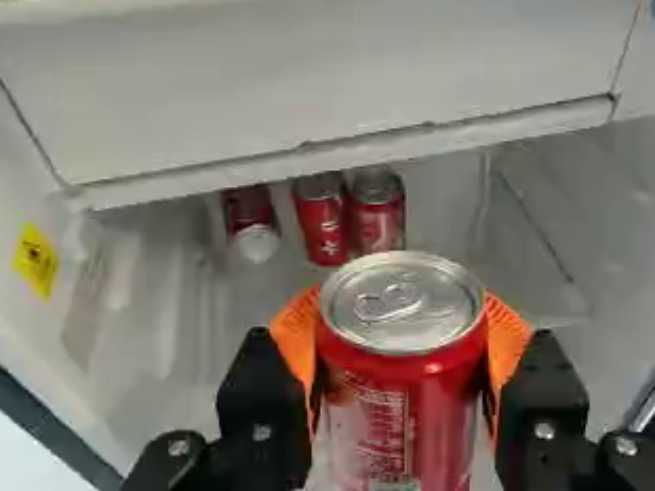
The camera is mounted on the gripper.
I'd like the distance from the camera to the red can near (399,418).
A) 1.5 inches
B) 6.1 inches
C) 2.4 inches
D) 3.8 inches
B)
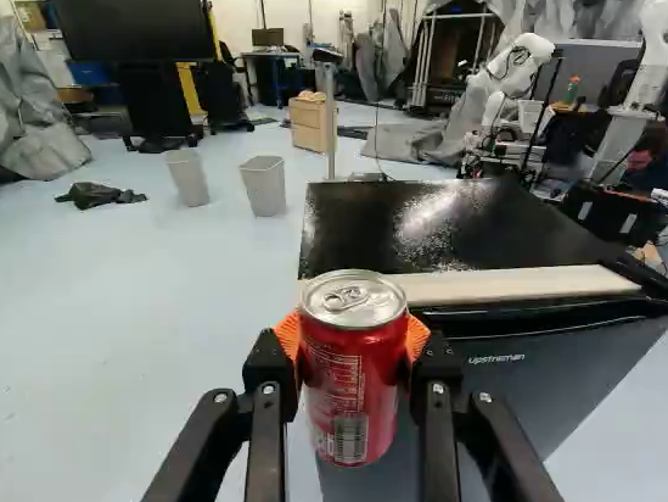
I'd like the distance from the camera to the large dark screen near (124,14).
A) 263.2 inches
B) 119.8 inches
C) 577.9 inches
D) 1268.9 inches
B)
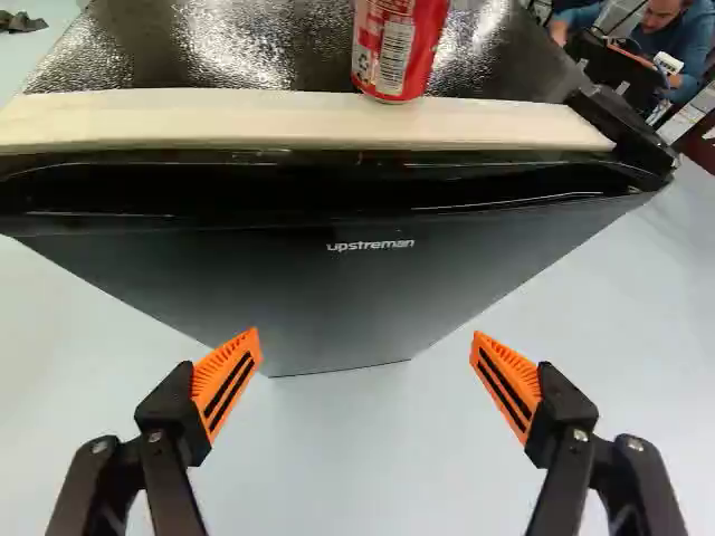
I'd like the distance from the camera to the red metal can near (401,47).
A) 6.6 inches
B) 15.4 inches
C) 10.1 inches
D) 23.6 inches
A)
